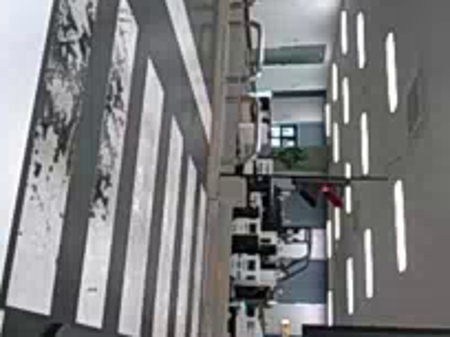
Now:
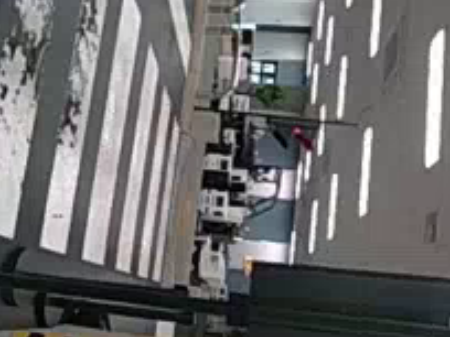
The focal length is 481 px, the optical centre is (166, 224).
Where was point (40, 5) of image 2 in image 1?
[70, 86]
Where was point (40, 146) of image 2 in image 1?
[73, 220]
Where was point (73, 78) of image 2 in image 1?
[103, 152]
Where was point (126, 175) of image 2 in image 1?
[158, 244]
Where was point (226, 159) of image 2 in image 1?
[254, 223]
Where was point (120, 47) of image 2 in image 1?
[145, 121]
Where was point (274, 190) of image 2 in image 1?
[306, 250]
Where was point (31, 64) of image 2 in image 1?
[63, 142]
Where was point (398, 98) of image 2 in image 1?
[425, 149]
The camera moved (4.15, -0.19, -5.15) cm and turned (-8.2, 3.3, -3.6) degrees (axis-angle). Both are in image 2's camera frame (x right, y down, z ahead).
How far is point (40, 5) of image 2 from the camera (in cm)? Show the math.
Same point in image 1: (70, 86)
Lens distortion: small
With the camera's turn undone = (70, 86) rotated by (8.2, -3.3, 3.6) degrees = (46, -2)
Disparity in y = -2 − 5 = -7 px, too small to triangulate
Depth ≈ 234.6 cm
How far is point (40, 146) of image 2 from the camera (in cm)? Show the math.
Same point in image 1: (73, 220)
Lens distortion: small
With the camera's turn undone = (73, 220) rotated by (8.2, -3.3, 3.6) degrees = (45, 143)
Disparity in x = 45 − 40 = 5 px, too small to triangulate
Depth ≈ 255.4 cm
